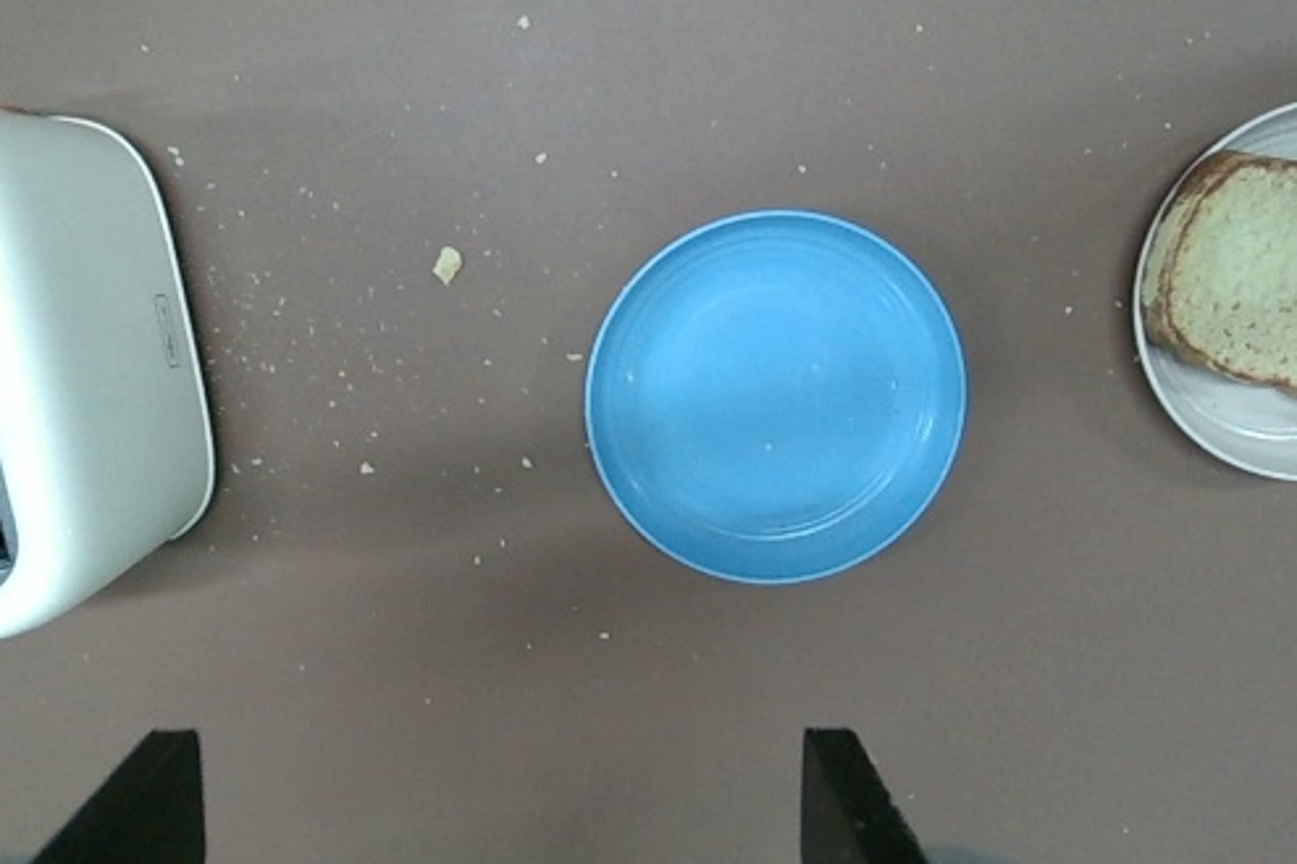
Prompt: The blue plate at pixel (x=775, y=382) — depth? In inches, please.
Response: Roughly 21.5 in from the viewpoint.

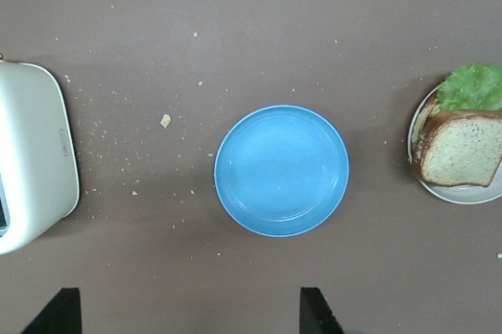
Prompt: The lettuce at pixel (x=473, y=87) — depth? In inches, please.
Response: Roughly 20.1 in from the viewpoint.

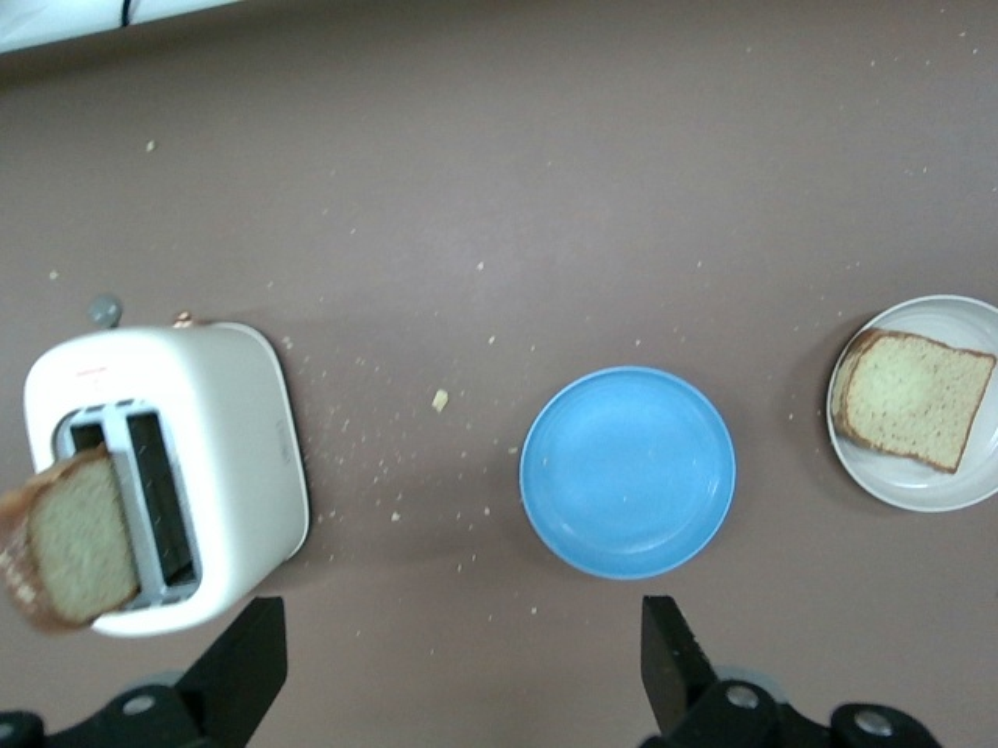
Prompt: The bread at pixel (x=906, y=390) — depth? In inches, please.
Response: Roughly 21.2 in from the viewpoint.

